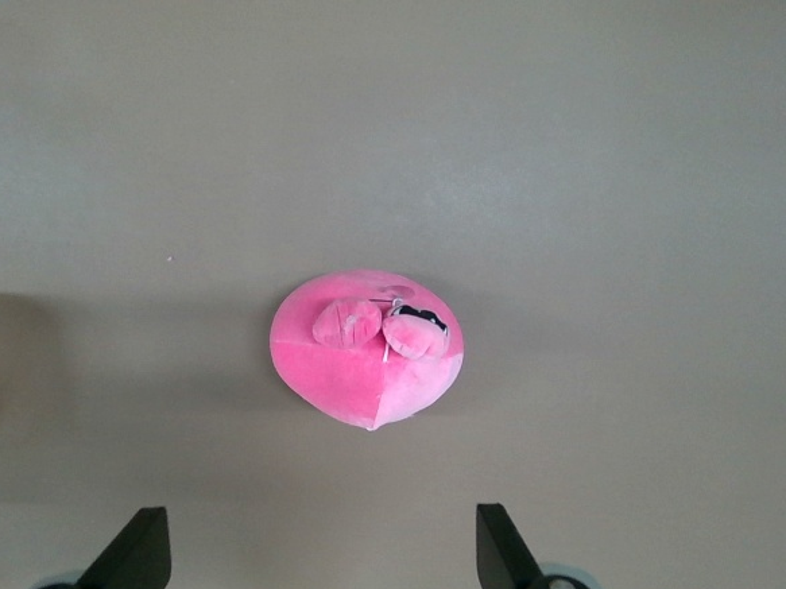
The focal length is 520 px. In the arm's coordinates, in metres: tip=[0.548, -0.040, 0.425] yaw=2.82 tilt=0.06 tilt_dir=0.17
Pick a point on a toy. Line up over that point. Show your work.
Toy: pixel (368, 348)
Spot straight below the gripper: (358, 352)
Offset right in the picture ≈ 0.009 m
Offset up in the picture ≈ 0.003 m
Picture right, in the arm's axes = (cos(yaw), sin(yaw)) = (cos(2.82), sin(2.82)) = (-0.949, 0.316)
Picture up, in the arm's axes = (-sin(yaw), cos(yaw)) = (-0.316, -0.949)
Move = offset right * picture right + offset up * picture up = 0.009 * (-0.949, 0.316) + 0.003 * (-0.316, -0.949) = (-0.009, 0.000) m
New position = tip + move = (0.548, -0.040) + (-0.009, 0.000) = (0.539, -0.040) m
Length of the move = sqrt((-0.009)^2 + 0.000^2) = 0.009 m
Lined up already (within 0.02 m)? 0.009 < 0.02, so yes
